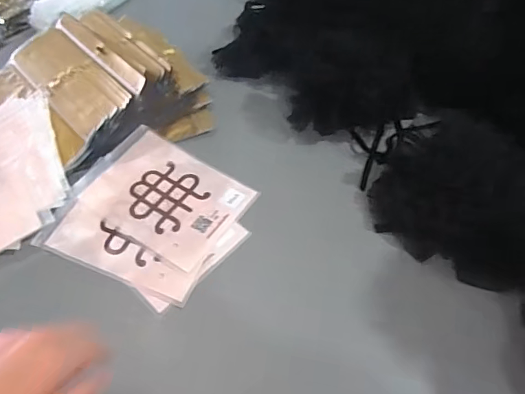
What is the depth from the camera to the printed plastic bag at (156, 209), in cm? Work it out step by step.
Edges: (83, 177), (205, 254)
True size across the view ≈ 20.3 cm
Size in pixels = √((205 − 83)² + (254 − 177)²) = 144 px
Focal length ≈ 430 px
Distance from the camera = focal length × true size / size in pixels = 430 × 20.3 / 144 = 60.6 cm
